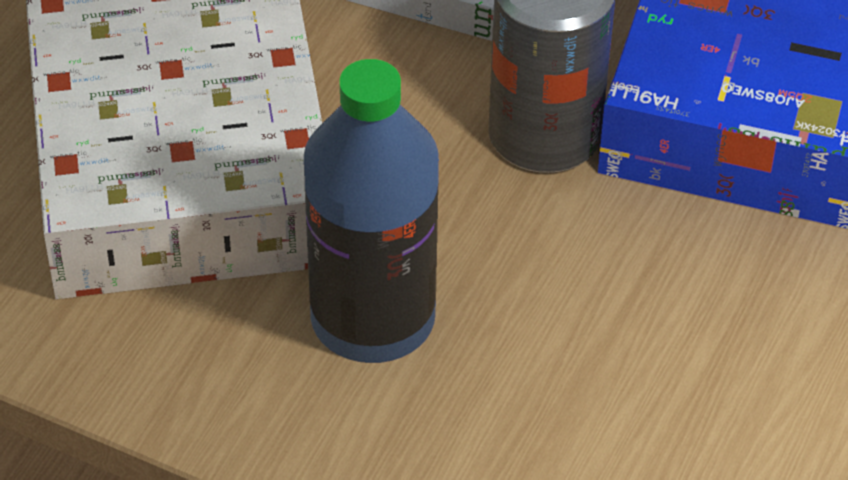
Input: Tell me which of the bottle at [371, 220] and the point at [251, 9] sits nearer to the lens.
Output: the bottle at [371, 220]
Input: If I'm looking through this camera, how far away is the box at [170, 139]?
Output: roughly 1.3 metres
Input: Based on this photo, what's the distance between the box at [170, 139] and the point at [215, 16]?
Output: roughly 0.1 metres
Input: the depth at the point at [194, 230]?
Output: roughly 1.3 metres
Input: What's the range from the camera to the point at [716, 274]?
Output: roughly 1.3 metres
Input: How far does the point at [299, 174] lie from the point of view of this shot?
Output: roughly 1.3 metres
